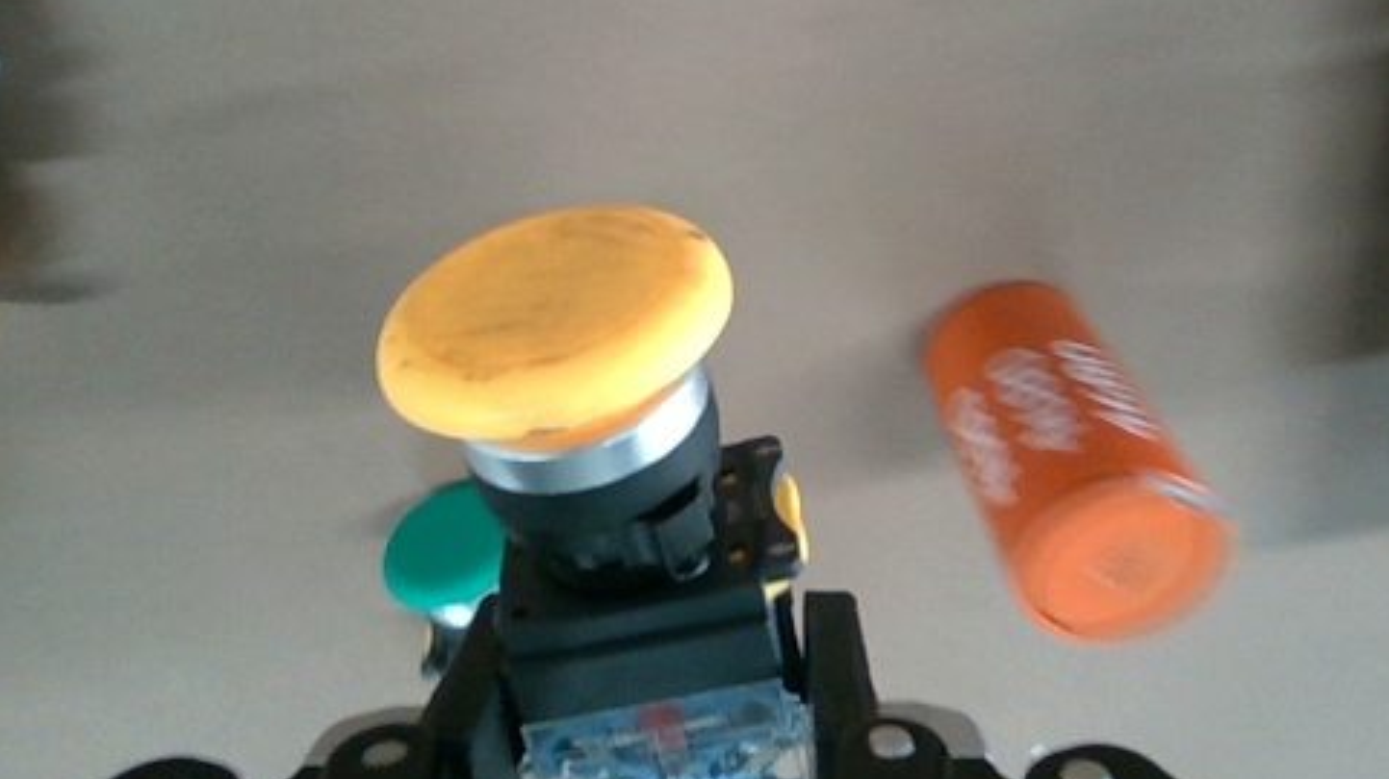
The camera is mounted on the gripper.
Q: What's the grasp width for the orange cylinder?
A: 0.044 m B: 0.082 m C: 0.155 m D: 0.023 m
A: A
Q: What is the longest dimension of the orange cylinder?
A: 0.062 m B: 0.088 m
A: B
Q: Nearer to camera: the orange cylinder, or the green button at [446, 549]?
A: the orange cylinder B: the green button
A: A
